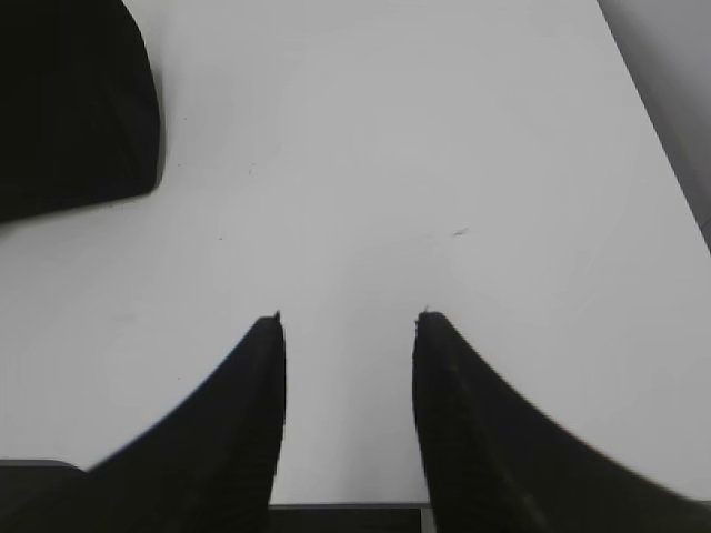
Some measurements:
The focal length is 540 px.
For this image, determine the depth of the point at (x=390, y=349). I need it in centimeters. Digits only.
34.9

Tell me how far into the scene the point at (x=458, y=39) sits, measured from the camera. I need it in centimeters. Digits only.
50.7

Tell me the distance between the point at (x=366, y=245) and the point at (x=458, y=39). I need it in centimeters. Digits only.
24.1

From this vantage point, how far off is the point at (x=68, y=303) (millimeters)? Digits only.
369

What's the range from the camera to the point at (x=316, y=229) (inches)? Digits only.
15.7

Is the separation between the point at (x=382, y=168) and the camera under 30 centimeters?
No.

